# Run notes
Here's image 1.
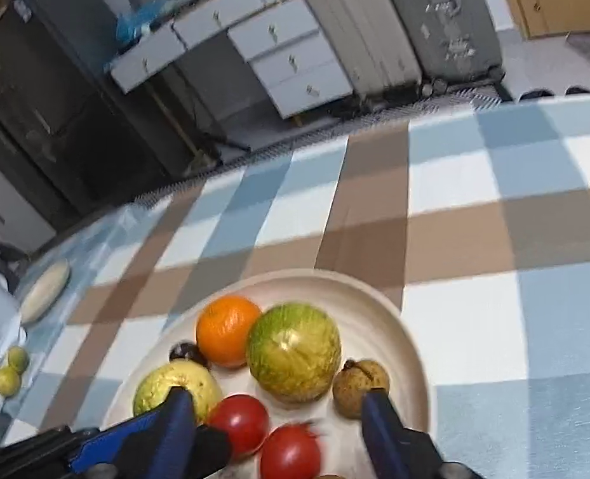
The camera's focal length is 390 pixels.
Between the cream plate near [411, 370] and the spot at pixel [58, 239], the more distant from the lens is the spot at pixel [58, 239].
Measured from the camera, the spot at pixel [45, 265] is 3.4 ft away.
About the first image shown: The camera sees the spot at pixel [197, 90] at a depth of 7.2 ft.
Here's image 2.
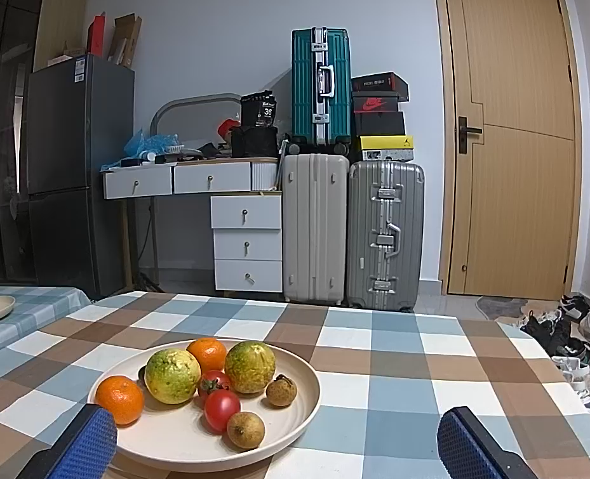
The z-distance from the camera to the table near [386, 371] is 1.3 ft.
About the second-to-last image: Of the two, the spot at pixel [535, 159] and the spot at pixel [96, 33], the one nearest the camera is the spot at pixel [535, 159].
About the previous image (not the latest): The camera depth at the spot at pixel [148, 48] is 5.1 ft.
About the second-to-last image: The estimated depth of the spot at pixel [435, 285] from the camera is 0.7 ft.
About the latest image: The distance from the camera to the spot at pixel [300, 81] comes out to 6.0 ft.
